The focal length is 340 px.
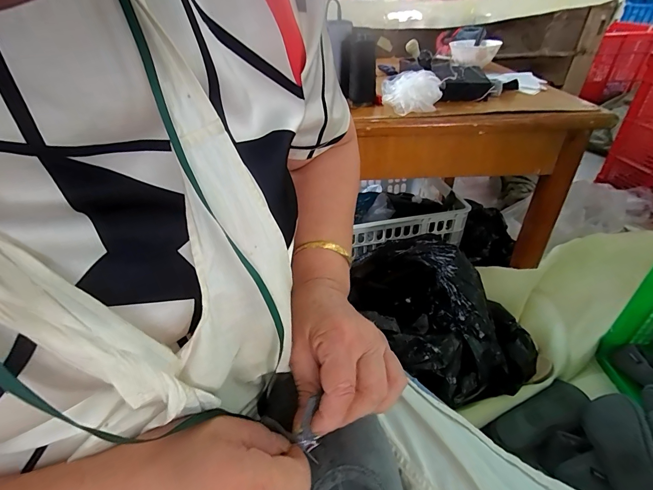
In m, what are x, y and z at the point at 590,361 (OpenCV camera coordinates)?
(0.646, 0.286, 0.834)

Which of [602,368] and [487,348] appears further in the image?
[602,368]

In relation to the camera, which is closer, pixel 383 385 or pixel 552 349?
pixel 383 385

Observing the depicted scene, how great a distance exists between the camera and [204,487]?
0.611 feet

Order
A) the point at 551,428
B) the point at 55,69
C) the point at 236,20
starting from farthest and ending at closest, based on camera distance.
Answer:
the point at 551,428, the point at 236,20, the point at 55,69

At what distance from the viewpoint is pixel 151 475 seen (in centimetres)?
18.5

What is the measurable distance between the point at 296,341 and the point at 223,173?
0.473ft

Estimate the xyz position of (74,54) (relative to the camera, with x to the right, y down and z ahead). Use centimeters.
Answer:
(-9.8, -7.4, 13.2)

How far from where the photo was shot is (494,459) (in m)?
0.271

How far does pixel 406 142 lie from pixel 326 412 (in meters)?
0.503

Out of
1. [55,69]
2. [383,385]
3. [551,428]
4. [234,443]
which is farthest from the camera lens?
[551,428]

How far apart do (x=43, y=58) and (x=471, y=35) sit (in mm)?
1103

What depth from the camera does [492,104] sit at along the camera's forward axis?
63.9 centimetres

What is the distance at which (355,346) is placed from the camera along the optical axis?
0.244 m

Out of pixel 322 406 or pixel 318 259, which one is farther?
pixel 318 259

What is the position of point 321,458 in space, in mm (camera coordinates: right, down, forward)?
(-4, 159, 253)

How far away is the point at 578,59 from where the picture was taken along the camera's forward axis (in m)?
1.148

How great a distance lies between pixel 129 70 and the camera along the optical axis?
14.7 centimetres

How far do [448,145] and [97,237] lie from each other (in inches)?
22.63

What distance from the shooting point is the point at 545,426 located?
0.652 metres

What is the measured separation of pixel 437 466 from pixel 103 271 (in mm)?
271

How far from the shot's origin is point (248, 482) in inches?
7.59

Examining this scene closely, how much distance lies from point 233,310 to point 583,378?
0.968 m
